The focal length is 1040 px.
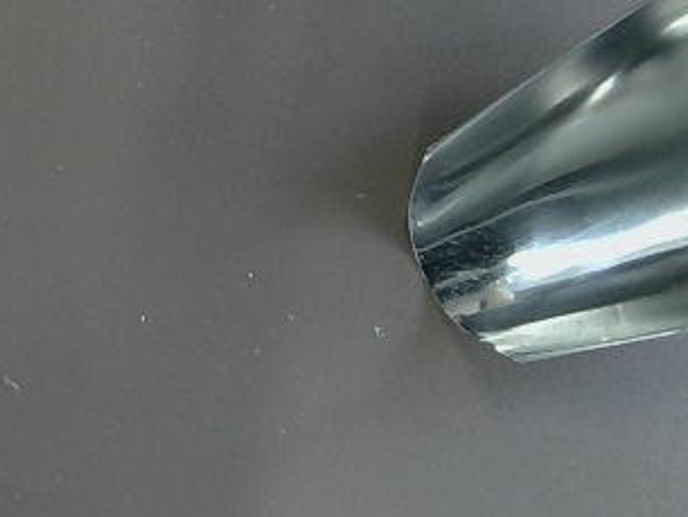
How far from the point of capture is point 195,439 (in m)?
0.332

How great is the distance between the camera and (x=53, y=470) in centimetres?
32.9

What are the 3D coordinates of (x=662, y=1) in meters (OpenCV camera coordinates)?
(0.091, -0.074, 0.304)

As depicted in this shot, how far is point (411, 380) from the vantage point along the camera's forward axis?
1.098 ft

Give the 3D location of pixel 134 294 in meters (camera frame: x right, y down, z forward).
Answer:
(-0.067, 0.012, 0.332)

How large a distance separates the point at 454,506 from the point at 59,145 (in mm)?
170

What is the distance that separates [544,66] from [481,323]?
0.085 metres

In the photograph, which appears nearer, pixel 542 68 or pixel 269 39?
pixel 542 68

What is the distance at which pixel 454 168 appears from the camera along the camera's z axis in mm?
324

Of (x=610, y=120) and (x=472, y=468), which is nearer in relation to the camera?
(x=610, y=120)

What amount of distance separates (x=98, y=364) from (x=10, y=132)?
0.081m

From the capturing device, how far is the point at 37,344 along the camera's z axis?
1.084ft

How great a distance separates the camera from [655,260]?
316 mm

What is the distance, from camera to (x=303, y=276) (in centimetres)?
33.4

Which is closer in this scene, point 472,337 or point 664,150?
point 664,150

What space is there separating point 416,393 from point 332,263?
0.049m

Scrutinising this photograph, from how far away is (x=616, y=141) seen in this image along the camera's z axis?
31.3 centimetres

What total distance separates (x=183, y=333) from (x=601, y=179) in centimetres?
13.6

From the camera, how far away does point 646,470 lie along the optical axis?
0.336 metres

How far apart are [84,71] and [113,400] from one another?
10.7 cm

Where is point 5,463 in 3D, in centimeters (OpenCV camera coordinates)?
(-10.8, 6.6, 32.9)
